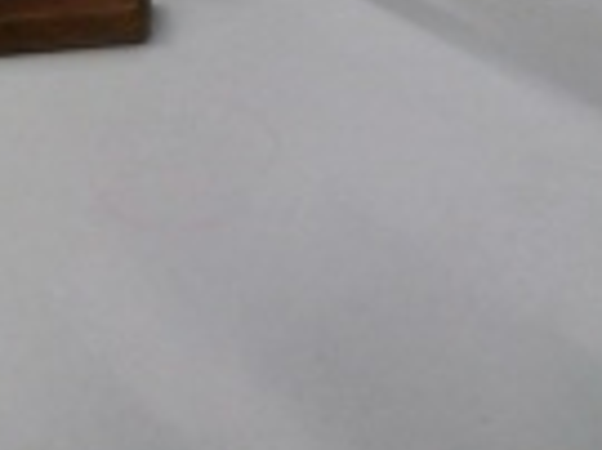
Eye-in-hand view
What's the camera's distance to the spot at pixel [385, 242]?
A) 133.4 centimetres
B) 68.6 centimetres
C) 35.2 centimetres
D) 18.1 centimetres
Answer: D
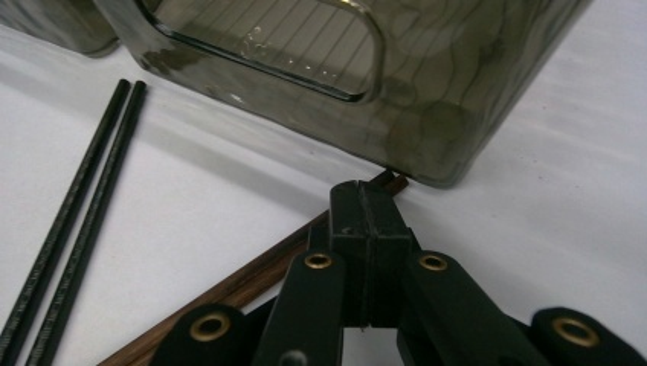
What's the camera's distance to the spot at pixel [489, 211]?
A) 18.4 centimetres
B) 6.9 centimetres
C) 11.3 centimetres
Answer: C
